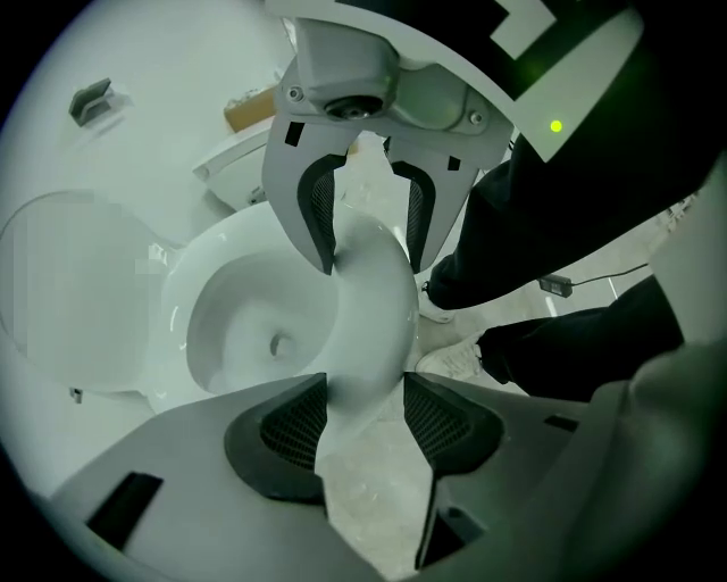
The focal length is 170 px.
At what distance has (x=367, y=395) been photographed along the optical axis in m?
0.101

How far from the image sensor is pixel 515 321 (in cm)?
51.1

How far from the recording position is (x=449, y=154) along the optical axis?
0.236 feet

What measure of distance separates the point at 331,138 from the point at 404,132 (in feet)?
0.119

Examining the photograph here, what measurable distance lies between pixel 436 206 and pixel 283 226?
0.335ft

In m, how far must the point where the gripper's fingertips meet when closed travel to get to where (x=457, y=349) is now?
0.472

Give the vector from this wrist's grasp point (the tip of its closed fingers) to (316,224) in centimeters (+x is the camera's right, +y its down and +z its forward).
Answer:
(-4.1, -9.8, 0.1)

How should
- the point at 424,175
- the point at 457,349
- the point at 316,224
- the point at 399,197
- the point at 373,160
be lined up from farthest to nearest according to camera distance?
the point at 373,160, the point at 399,197, the point at 457,349, the point at 316,224, the point at 424,175

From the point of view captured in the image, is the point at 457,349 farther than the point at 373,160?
No

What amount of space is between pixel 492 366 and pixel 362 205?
34.18 inches

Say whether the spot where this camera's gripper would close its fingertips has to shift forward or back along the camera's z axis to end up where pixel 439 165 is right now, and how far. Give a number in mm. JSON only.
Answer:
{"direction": "back", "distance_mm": 30}

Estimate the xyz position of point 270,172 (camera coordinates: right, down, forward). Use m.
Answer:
(-0.053, -0.067, 0.080)

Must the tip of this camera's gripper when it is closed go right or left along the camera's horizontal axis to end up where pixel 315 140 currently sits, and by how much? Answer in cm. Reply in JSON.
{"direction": "left", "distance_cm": 3.3}

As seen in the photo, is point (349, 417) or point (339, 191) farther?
point (339, 191)

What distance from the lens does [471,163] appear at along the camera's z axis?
73mm

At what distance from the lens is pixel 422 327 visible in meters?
0.560

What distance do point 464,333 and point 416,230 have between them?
0.542m

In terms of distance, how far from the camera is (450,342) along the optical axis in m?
0.527

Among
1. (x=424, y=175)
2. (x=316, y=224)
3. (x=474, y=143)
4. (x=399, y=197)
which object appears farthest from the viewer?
(x=399, y=197)

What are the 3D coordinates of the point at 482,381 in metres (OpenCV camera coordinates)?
(0.355, 0.277, 0.425)

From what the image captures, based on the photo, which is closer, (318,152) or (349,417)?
(318,152)

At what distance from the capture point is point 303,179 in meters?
0.085

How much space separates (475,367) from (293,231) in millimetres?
579

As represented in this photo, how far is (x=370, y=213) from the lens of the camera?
80.4cm

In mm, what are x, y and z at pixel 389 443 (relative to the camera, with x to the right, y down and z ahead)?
(70, 443, 394)

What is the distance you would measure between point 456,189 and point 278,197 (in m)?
0.108

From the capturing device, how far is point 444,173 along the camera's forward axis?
0.271 feet
